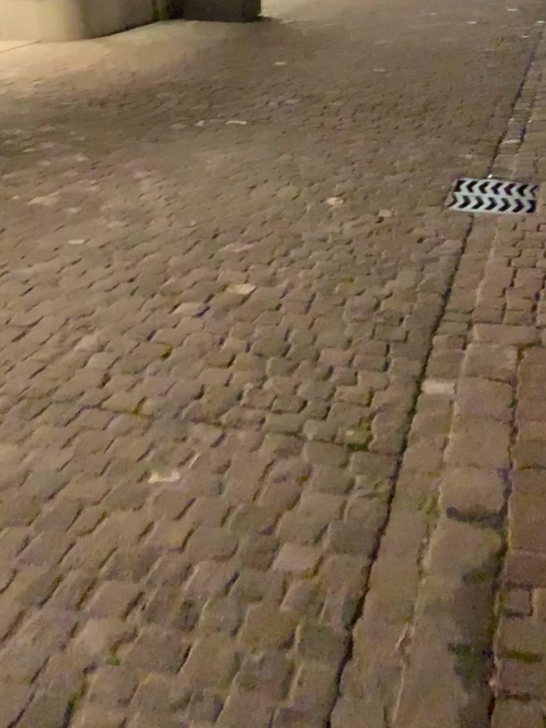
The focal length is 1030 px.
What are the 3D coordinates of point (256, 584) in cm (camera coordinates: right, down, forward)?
(-3, 43, 207)

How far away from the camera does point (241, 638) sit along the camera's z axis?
6.35 ft

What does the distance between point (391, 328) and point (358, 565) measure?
1185 millimetres

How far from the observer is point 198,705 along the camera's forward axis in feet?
5.87

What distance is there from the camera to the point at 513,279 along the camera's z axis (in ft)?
11.6

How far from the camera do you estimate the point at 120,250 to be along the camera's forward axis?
3770 mm

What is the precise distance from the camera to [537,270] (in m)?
3.61

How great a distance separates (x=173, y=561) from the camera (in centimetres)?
213

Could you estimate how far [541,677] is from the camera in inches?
72.5

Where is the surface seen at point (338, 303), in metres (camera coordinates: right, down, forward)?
(0.21, -0.20, 3.35)

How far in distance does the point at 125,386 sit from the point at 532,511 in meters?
1.12

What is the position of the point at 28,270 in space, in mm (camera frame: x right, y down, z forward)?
(-857, -328, 3580)

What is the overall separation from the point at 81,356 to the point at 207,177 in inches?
72.7

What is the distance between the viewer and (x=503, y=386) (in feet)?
9.32

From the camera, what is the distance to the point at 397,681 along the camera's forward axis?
1849 millimetres
